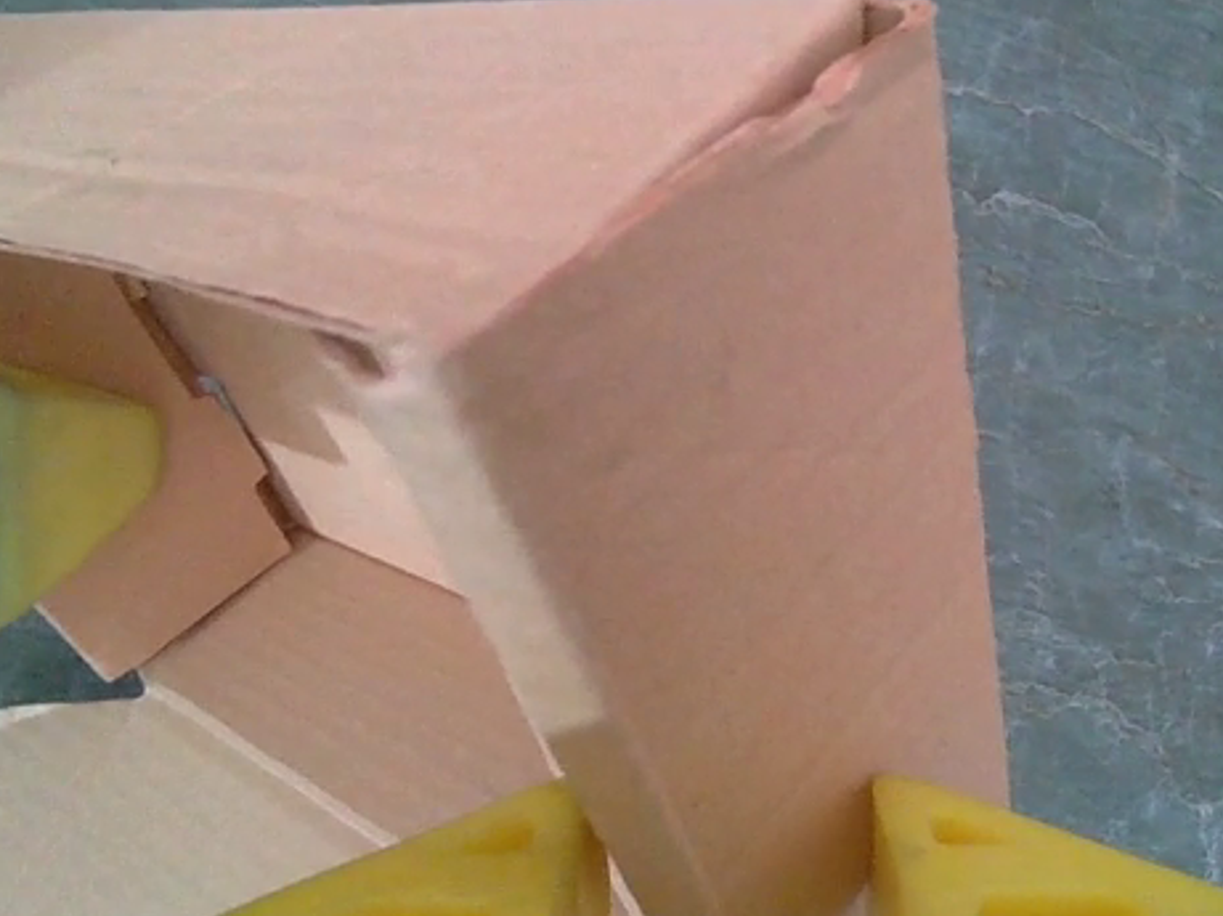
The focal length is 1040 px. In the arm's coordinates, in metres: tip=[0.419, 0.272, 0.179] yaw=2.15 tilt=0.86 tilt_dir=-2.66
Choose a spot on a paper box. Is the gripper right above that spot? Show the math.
Paper box: pixel (746, 476)
Spot straight below the gripper: (733, 827)
Offset right in the image ≈ -0.004 m
Offset up in the image ≈ 0.022 m
Image right, in the arm's axes = (cos(yaw), sin(yaw)) = (cos(2.15), sin(2.15)) = (-0.547, 0.837)
Image up, in the arm's axes = (-sin(yaw), cos(yaw)) = (-0.837, -0.547)
Move = offset right · image right + offset up · image up = -0.004 · (-0.547, 0.837) + 0.022 · (-0.837, -0.547) = (-0.016, -0.015) m
Target = tip + move = (0.419, 0.272) + (-0.016, -0.015) = (0.403, 0.257) m
Distance to move = √((-0.016)² + (-0.015)²) = 0.022 m
Lined up (within 0.02 m)? 0.022 ≥ 0.02, so no
